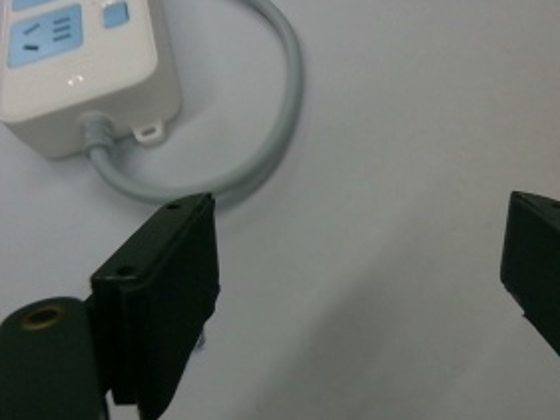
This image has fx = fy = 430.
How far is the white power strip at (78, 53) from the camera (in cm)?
19.5
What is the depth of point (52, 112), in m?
0.176
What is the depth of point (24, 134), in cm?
18.1
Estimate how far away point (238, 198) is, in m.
0.180
